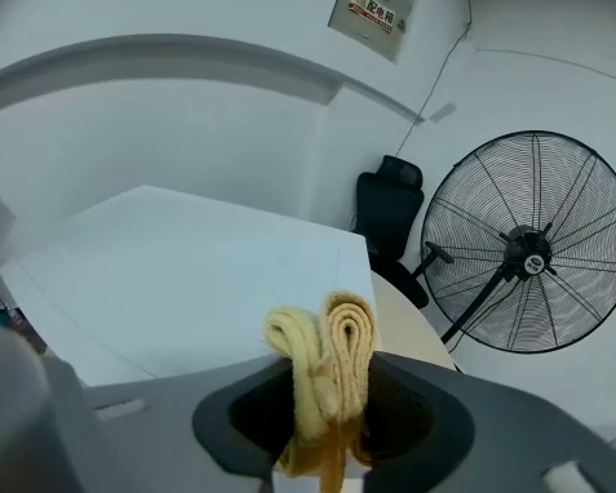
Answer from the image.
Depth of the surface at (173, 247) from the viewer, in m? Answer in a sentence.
The surface at (173, 247) is at a depth of 0.203 m.

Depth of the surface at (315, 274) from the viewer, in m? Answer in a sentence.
The surface at (315, 274) is at a depth of 0.208 m.

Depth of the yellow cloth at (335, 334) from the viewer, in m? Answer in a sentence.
The yellow cloth at (335, 334) is at a depth of 0.087 m.

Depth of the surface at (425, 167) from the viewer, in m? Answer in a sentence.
The surface at (425, 167) is at a depth of 1.190 m.

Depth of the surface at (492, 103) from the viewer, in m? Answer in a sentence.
The surface at (492, 103) is at a depth of 0.705 m.

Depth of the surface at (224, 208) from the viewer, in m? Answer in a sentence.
The surface at (224, 208) is at a depth of 0.309 m.

